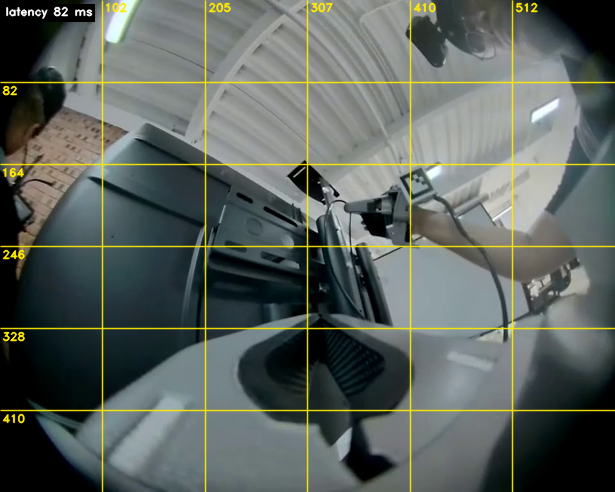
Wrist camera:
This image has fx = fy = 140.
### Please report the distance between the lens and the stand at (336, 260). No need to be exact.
Around 27 cm

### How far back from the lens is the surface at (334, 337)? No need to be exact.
Around 9 cm

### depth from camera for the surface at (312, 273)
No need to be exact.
Around 25 cm

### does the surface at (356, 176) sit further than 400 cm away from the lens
No

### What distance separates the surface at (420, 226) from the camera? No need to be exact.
Around 23 cm

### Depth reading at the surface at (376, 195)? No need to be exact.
Around 203 cm

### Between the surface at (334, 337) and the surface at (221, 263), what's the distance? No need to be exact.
Around 14 cm

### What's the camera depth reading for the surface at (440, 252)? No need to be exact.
Around 87 cm

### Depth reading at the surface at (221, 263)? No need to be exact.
Around 15 cm

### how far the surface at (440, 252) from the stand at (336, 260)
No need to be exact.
Around 110 cm

